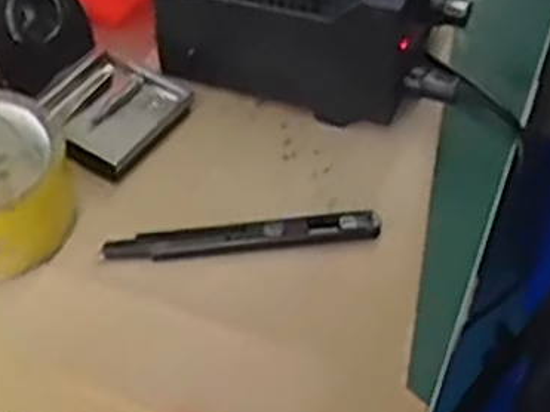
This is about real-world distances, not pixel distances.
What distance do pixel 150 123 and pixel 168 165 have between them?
28 millimetres

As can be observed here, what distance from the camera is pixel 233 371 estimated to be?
42.3 centimetres

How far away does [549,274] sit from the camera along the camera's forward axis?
138.2cm

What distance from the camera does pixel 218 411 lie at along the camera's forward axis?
410 millimetres

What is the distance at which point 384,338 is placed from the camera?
0.44 metres

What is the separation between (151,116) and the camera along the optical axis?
0.52 m

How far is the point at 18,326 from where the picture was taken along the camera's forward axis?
44.1 centimetres

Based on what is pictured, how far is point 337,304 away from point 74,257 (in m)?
0.13

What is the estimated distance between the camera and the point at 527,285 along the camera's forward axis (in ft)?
4.54

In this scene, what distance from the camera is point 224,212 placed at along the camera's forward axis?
496mm

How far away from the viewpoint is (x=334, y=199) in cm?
49.9

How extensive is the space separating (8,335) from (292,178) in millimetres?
173

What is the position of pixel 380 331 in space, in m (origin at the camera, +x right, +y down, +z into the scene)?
(0.049, 0.059, 0.444)

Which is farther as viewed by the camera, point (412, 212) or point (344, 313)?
point (412, 212)

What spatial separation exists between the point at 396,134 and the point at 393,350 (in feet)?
0.46

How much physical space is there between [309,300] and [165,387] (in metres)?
0.08

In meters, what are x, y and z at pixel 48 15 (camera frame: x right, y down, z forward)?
(-0.123, -0.103, 0.506)

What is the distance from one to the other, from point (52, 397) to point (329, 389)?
124 millimetres

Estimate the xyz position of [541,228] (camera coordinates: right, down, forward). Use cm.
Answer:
(36.6, 3.2, 132.3)
